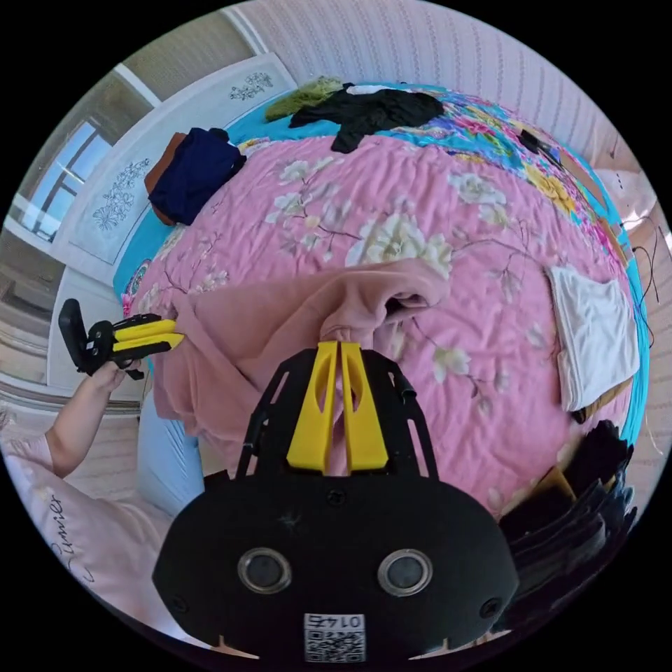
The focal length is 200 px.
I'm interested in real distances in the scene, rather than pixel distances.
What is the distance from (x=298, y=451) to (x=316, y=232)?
335 millimetres

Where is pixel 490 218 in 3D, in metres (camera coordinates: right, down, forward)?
(0.256, -0.208, 0.227)

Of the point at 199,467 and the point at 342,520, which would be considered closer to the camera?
the point at 342,520

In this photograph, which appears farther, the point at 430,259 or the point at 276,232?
the point at 276,232

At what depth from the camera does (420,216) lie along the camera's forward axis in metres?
0.261

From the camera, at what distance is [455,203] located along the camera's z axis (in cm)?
24.7

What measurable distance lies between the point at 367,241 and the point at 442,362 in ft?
0.685

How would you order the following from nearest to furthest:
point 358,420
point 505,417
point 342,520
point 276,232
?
point 342,520 → point 358,420 → point 505,417 → point 276,232

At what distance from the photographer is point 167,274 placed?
383mm

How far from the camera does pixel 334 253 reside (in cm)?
29.2

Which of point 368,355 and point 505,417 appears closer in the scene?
point 368,355

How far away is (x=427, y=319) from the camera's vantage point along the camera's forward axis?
23.2 centimetres

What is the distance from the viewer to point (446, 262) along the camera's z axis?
24.4cm

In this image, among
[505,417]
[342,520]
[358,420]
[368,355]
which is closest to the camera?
[342,520]

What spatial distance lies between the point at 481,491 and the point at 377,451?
26.6cm

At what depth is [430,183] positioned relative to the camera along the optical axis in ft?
0.858

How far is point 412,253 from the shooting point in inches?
10.22

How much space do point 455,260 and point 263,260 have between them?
12.43 inches

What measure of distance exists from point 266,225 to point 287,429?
39.4 cm

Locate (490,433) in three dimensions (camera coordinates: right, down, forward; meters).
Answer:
(0.194, 0.113, 0.187)

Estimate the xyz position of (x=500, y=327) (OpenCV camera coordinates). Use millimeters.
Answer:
(223, -22, 212)

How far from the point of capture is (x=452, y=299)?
23.1 cm

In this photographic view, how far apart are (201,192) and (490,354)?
766 mm
